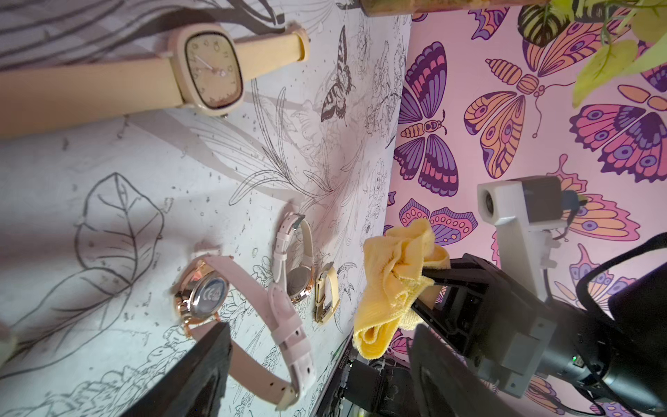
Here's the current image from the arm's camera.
If the photo were flipped horizontally, which side would the cream square watch at x=213, y=68 be on, right or left?
right

From the middle of the image, which direction, right or left, should a sideways sweep go so that it meets the cream square watch at x=213, y=68 on its way to the border?
left

Would a small rightward shift of the gripper, as seen by the wrist camera, take it away from or toward the pink-strapped watch at x=206, y=294?
away from

To move the pink-strapped watch at x=206, y=294 closer to the middle of the picture, which way would it have to go, left or right?
right

